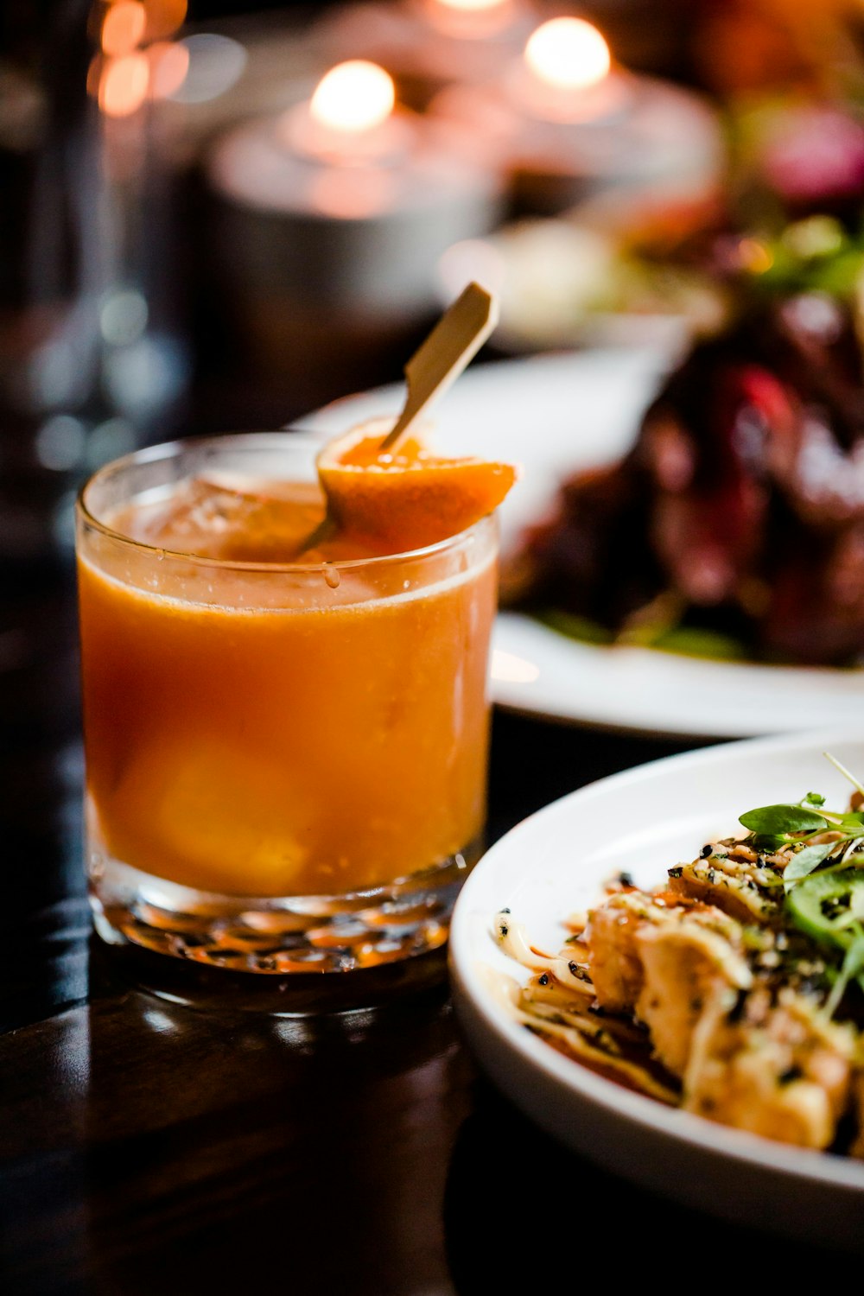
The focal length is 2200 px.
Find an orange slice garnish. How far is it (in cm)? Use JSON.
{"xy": [406, 490], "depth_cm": 43.5}
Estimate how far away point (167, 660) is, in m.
0.433
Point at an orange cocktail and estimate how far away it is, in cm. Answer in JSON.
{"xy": [274, 702], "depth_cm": 43.0}
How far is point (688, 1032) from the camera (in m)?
0.377
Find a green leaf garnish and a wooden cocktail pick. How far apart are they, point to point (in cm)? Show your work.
Green leaf garnish: at (783, 821), depth ~ 42.1 cm
Wooden cocktail pick: at (433, 373), depth ~ 44.7 cm
Gap across the image ~ 11.1 cm
Depth gap = 44.7 - 42.1 = 2.6 cm
Distance = sqrt(gap across the image**2 + depth gap**2) = sqrt(11.1**2 + 2.6**2) = 11.4 cm
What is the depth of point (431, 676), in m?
0.444
